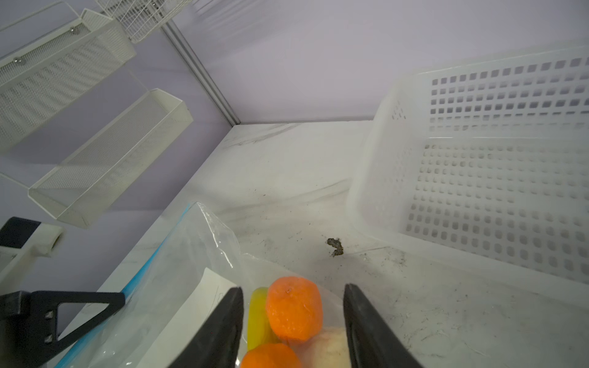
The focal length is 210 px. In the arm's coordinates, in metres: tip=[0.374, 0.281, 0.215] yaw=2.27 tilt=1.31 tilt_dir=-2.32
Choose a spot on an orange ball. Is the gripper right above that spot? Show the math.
Orange ball: at (293, 299)
Going straight down, the gripper lands at: (368, 360)
Gap right in the picture ≈ -0.044 m
Gap up in the picture ≈ 0.035 m
Picture right, in the arm's axes = (cos(yaw), sin(yaw)) = (cos(2.27), sin(2.27)) = (-0.644, 0.765)
Picture up, in the arm's axes = (-sin(yaw), cos(yaw)) = (-0.765, -0.644)
Move = gap right * picture right + gap up * picture up = -0.044 * (-0.644, 0.765) + 0.035 * (-0.765, -0.644) = (0.002, -0.056) m
New position = tip + move = (0.374, 0.281) + (0.002, -0.056) = (0.376, 0.225) m
Distance to move = sqrt(0.002^2 + (-0.056)^2) = 0.056 m
Lined up (within 0.02 m)? 0.056 >= 0.02, so no
